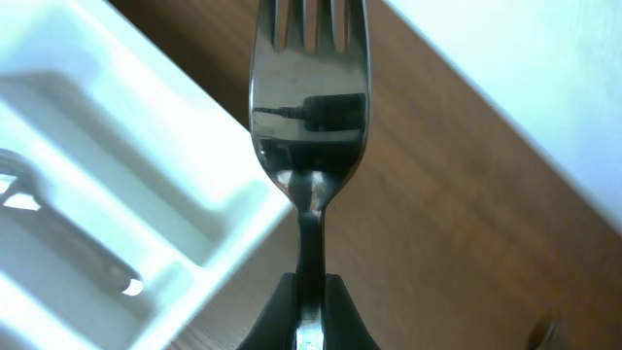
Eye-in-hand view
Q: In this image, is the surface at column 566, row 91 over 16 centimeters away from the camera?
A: yep
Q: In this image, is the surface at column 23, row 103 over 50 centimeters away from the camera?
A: nope
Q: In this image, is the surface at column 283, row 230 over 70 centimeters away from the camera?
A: nope
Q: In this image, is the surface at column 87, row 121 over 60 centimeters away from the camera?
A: nope
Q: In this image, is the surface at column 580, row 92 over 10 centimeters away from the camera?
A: yep
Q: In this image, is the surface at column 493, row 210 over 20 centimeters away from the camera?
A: yep
